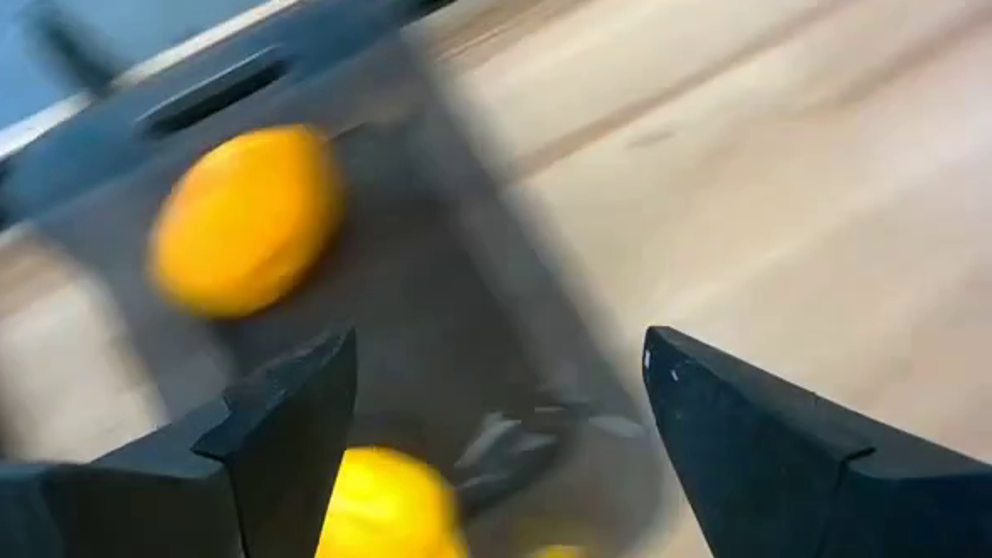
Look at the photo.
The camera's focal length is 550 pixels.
- Advance the TCP 20 cm along its approach direction: would it remain short of the orange fruit at pixel (244, 219)?
- no
- What is the depth gap between the gripper fingertips and the yellow fruit at pixel (395, 500), along the approach direction only in cm?
- 4.8 cm
- to point at the yellow fruit at pixel (395, 500) how must the gripper move in left right and up down
Answer in cm.
- 3.1 cm to the left, 8.4 cm down
- In the camera on the hand, the orange fruit at pixel (244, 219) is how much up or down from the gripper center line in cm?
- 0.2 cm up
- Determine the left-right offset of the orange fruit at pixel (244, 219) from the fingertips. Answer in cm.
- 8.7 cm to the left
